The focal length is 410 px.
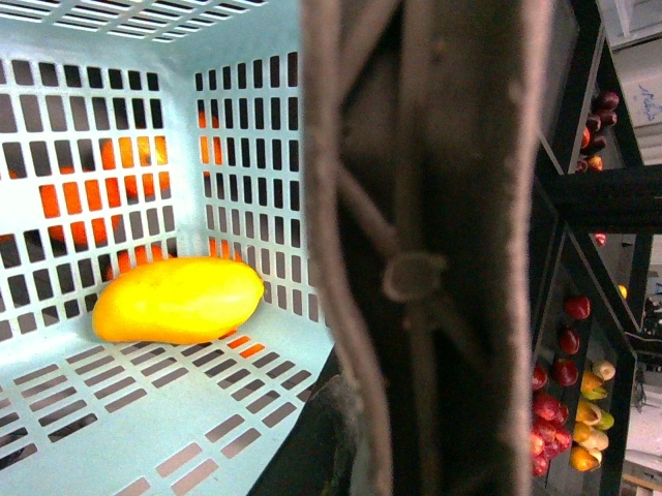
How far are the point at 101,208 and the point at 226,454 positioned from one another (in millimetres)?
185

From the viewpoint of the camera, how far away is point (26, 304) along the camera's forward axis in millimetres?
269

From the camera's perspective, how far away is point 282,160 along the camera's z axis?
0.930 ft

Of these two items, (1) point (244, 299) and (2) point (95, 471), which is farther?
(1) point (244, 299)

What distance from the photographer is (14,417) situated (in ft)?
0.779

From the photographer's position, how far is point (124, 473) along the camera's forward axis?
0.213 meters

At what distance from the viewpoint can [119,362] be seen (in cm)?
28.6

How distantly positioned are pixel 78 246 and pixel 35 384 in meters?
0.093

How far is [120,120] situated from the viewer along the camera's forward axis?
286 mm

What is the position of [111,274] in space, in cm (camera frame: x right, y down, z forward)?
(-16.2, 1.5, 30.4)

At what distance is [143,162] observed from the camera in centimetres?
30.4

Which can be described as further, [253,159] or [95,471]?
[253,159]

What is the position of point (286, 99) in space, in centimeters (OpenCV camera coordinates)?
(-2.9, -10.0, 26.7)

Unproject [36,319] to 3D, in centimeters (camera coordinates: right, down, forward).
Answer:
(-19.8, 4.5, 27.5)

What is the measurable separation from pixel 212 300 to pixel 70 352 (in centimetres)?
10.5

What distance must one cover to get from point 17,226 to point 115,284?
0.067m

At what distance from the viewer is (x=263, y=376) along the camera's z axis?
0.929 feet

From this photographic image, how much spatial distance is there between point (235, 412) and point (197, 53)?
0.244m

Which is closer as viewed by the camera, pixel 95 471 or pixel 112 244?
pixel 95 471

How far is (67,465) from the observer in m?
0.214

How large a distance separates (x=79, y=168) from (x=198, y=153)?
8.6 centimetres
